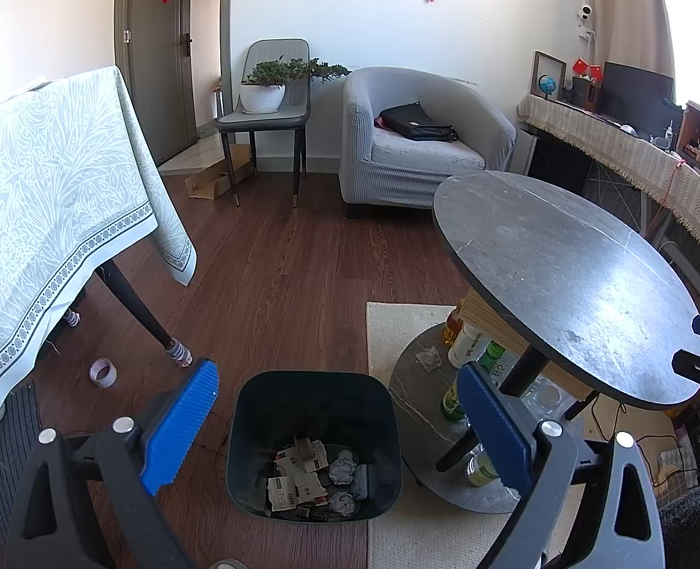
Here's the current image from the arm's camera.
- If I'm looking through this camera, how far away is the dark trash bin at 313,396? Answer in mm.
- Approx. 488mm.
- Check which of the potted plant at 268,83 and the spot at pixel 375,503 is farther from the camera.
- The potted plant at 268,83.
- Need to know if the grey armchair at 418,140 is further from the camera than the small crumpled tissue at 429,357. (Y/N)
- Y.
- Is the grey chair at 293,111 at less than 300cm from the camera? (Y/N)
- Y.
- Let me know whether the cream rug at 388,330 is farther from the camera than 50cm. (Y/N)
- Y.
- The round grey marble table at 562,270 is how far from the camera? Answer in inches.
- Approx. 11in.
